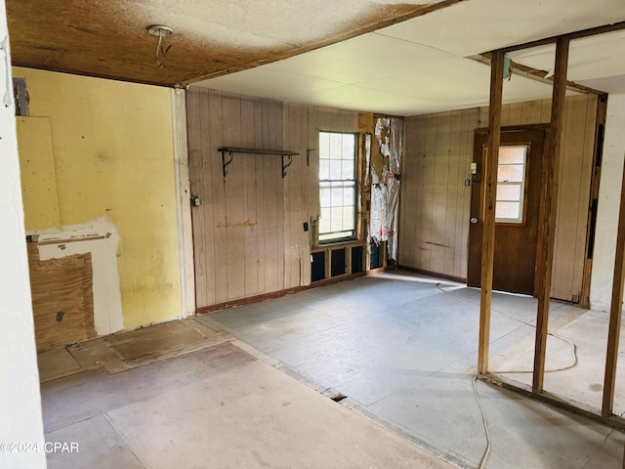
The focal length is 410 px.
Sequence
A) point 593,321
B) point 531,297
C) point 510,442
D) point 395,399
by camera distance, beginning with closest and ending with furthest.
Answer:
1. point 510,442
2. point 395,399
3. point 593,321
4. point 531,297

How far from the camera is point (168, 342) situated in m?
3.56

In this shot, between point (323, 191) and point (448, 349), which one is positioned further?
point (323, 191)

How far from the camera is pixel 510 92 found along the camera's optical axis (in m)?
4.27

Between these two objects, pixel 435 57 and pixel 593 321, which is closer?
pixel 435 57

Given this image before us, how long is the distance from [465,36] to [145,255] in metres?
3.21

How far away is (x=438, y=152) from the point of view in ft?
19.0

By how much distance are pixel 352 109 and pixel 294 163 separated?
1197 millimetres

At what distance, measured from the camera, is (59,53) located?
111 inches

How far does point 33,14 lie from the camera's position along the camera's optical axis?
82.8 inches

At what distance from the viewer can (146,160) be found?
3.82 m

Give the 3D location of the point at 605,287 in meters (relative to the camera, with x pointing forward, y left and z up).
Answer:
(4.43, -3.18, -0.58)

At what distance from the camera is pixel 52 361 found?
3188 mm

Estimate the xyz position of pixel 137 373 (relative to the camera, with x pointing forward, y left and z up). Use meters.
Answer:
(2.99, 1.28, -1.02)

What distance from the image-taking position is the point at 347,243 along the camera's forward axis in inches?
226

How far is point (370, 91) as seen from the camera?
422 cm

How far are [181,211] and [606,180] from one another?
176 inches

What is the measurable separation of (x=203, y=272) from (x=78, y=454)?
2270mm

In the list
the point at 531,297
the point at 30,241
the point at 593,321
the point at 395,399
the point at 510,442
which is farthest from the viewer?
the point at 531,297

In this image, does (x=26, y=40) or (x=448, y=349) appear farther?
(x=448, y=349)

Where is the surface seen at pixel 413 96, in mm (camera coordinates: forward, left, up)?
(4492, -1112, 1520)

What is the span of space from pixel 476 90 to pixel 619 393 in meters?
2.94

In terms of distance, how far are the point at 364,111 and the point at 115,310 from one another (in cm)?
395
